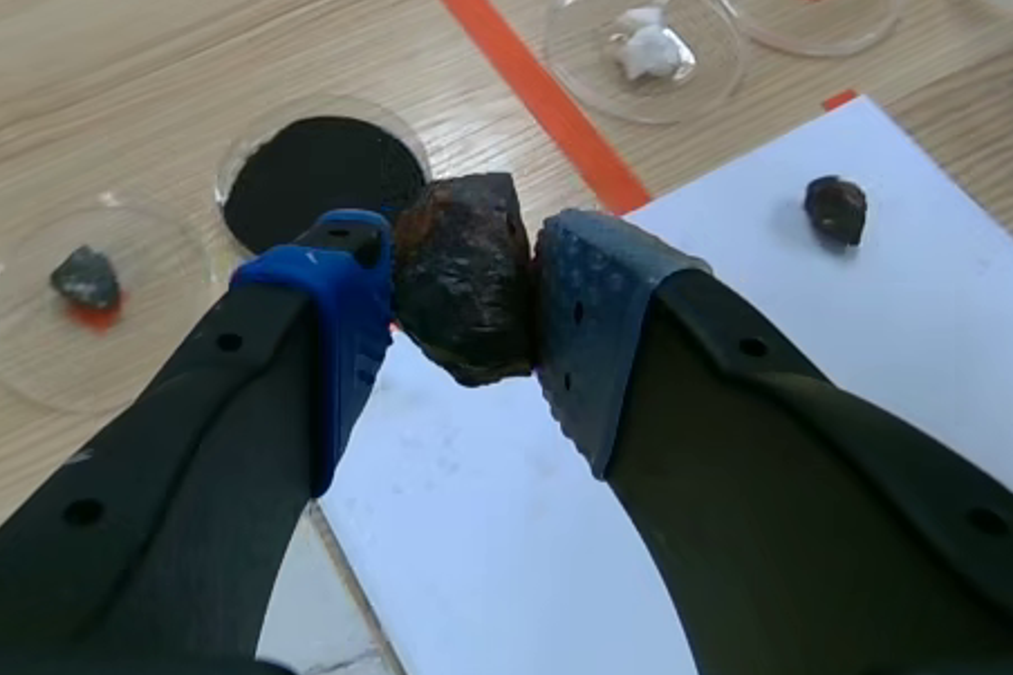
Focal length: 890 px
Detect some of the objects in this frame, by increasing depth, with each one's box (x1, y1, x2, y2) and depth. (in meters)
- small black rock: [49, 244, 121, 312], 0.331 m
- small black rock: [805, 175, 867, 247], 0.347 m
- black powder: [222, 117, 426, 253], 0.374 m
- clear petri dish: [215, 94, 433, 258], 0.376 m
- white chunk: [616, 25, 681, 81], 0.391 m
- white chunk: [619, 7, 663, 31], 0.404 m

